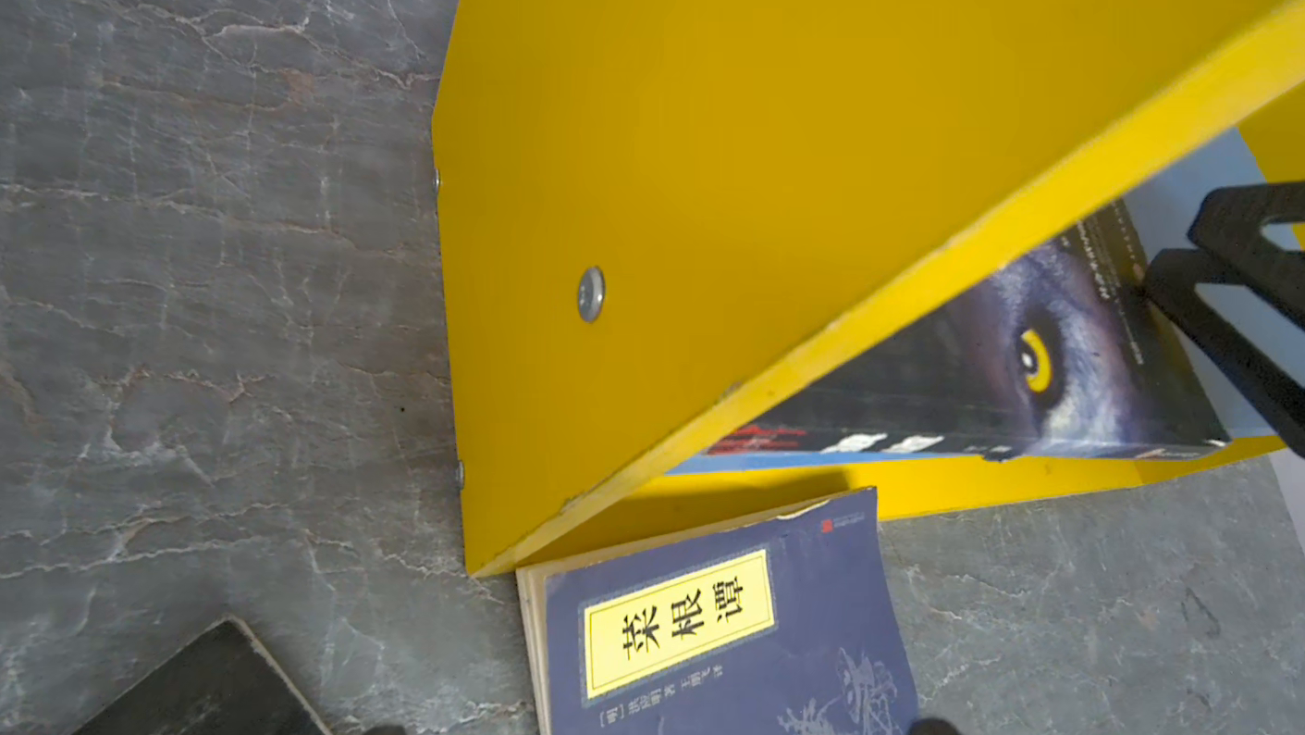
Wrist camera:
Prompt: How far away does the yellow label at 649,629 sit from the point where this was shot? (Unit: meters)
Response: 0.231

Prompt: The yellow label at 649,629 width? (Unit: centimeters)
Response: 3.1

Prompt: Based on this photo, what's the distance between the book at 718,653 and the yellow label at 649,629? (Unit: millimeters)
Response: 37

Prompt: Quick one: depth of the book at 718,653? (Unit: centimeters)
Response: 25.0

